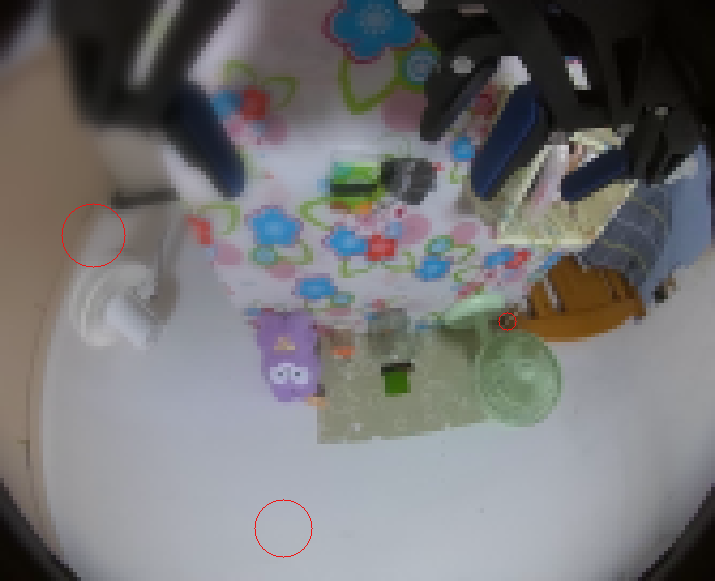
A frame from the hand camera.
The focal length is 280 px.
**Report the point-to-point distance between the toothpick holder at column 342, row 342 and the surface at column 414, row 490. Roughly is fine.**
42cm

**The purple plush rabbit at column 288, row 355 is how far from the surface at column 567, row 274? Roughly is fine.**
103cm

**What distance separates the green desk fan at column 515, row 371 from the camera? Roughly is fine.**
45cm

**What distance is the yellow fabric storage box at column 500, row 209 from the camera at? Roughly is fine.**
26cm

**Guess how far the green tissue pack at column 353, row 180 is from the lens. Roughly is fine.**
29cm

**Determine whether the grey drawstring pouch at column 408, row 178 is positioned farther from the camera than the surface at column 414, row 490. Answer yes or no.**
no

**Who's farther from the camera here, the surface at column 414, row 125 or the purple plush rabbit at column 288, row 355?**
the purple plush rabbit at column 288, row 355

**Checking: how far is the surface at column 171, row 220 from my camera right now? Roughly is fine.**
92cm

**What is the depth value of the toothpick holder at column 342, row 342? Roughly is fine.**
62cm

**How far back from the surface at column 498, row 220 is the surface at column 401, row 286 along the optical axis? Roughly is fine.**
27cm

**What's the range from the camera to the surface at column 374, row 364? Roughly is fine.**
68cm

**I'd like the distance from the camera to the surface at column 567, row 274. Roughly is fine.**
86cm

